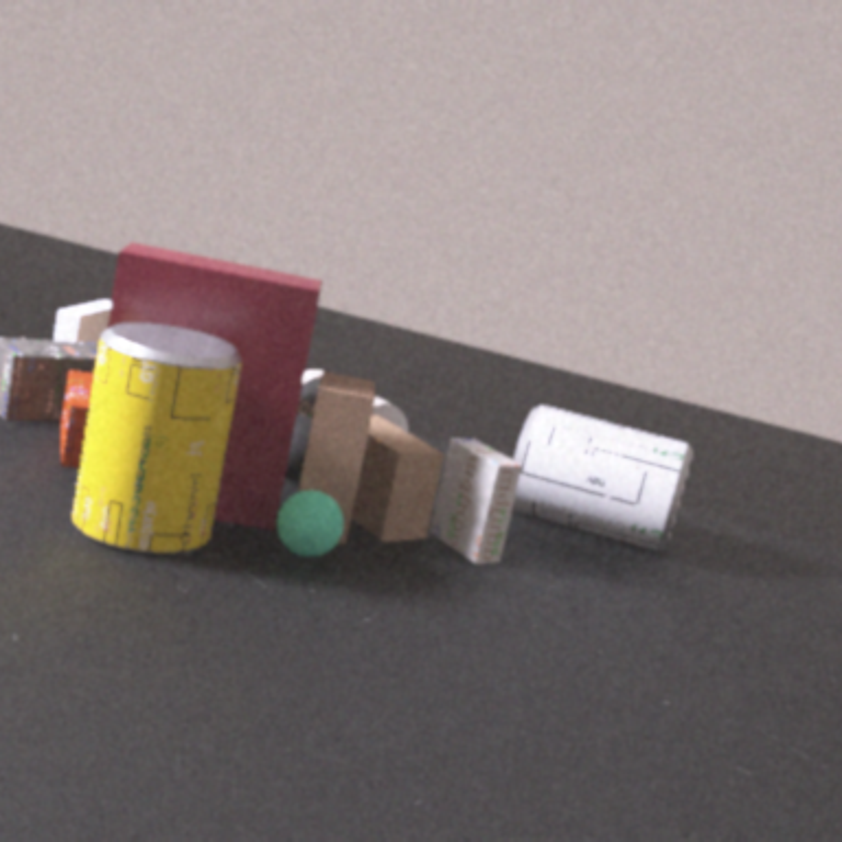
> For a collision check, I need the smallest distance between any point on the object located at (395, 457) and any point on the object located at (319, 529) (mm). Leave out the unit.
45
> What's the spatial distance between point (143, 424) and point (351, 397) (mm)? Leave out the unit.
131
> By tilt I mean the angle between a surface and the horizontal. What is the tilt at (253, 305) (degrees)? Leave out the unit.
90
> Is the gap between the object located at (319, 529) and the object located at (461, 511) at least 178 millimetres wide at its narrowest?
No
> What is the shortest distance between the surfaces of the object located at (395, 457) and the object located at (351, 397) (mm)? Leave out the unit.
5
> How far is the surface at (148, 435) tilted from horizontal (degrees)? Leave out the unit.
90
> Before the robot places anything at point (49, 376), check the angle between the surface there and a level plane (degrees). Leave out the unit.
90
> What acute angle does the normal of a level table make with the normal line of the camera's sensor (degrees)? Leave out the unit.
76
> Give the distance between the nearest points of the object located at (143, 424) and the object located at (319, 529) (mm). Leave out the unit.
36
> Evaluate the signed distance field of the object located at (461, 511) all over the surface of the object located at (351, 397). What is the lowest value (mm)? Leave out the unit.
53
